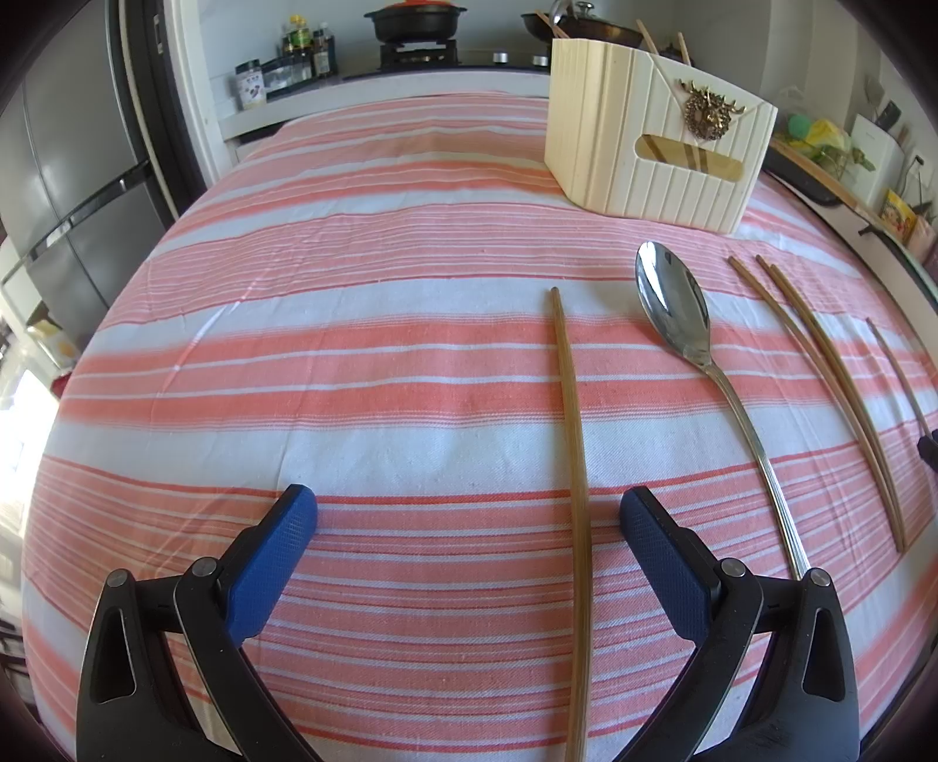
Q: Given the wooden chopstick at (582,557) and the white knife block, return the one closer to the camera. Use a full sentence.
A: Comparing the wooden chopstick at (582,557) with the white knife block, the nearer to the camera is the wooden chopstick.
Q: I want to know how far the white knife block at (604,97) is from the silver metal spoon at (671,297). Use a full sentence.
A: The segment joining the white knife block at (604,97) and the silver metal spoon at (671,297) has a length of 133 mm.
